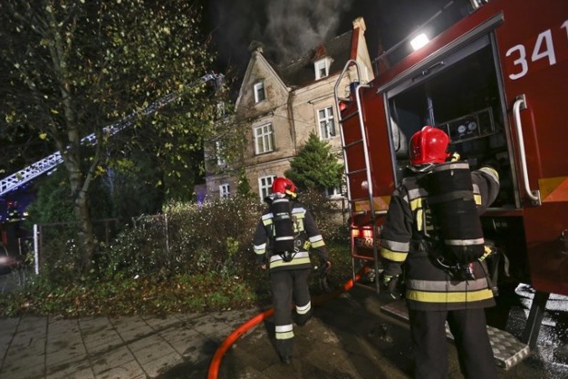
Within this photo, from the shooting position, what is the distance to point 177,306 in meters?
5.19

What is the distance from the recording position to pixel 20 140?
31.8 ft

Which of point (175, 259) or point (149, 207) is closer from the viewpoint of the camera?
point (175, 259)

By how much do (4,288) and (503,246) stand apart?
29.9ft

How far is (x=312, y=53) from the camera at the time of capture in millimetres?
18858

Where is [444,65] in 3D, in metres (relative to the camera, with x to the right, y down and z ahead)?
(1.44, -1.11, 2.92)

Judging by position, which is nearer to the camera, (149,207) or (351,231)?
(351,231)

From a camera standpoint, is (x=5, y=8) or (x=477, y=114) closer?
(x=477, y=114)

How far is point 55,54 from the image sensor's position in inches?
250

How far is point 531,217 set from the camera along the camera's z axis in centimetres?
222

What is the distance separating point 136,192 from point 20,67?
29.4ft

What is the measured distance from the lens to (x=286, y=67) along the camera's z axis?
66.9 feet

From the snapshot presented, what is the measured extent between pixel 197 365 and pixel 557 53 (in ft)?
12.8

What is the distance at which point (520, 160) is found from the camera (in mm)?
2207

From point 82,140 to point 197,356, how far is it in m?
6.00

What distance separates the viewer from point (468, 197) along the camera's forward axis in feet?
6.22

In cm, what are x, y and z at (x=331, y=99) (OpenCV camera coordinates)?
(235, -450, 1619)

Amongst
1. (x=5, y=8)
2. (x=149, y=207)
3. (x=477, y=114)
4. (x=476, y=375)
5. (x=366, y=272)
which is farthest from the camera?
(x=149, y=207)

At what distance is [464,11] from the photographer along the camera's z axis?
9.11 ft

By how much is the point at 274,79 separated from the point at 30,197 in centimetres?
1405

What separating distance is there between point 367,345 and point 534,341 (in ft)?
4.56

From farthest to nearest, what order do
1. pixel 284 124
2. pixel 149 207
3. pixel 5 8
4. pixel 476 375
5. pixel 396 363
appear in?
pixel 284 124 > pixel 149 207 > pixel 5 8 > pixel 396 363 > pixel 476 375

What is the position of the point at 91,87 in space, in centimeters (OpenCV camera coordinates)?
(-367, -195, 621)
